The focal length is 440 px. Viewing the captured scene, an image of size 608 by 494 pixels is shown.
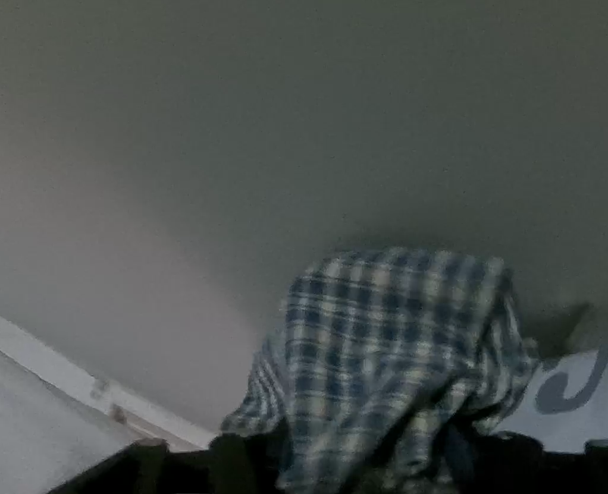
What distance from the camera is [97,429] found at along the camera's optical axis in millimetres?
514

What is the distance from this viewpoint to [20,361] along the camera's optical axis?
0.523 metres

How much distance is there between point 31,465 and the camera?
453 mm

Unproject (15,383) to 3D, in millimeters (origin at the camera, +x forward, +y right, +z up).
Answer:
(507, -419, -171)

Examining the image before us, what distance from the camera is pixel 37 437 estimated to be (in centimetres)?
47.8

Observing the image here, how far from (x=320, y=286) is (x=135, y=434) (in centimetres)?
51.3

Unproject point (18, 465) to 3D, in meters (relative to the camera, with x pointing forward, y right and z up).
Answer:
(0.445, -0.398, -0.265)

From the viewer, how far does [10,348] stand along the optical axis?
526mm

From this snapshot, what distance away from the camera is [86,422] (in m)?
0.513

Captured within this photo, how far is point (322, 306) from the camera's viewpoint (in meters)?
0.135

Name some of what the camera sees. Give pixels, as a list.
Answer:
- white garment [585, 393]

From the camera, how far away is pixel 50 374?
20.83 inches
